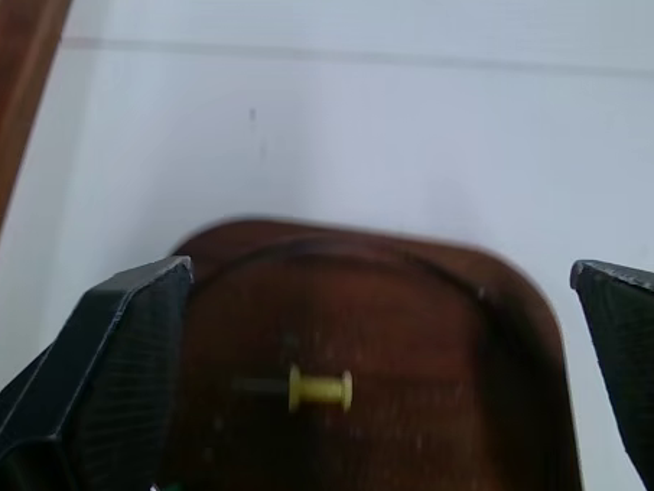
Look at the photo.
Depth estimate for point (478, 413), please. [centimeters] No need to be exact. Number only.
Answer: 13
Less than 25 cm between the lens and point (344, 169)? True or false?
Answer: True.
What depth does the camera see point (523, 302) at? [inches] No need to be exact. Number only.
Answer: 6
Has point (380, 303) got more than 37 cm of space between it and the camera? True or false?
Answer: False.
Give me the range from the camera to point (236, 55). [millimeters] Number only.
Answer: 216
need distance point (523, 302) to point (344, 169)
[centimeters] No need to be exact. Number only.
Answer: 7
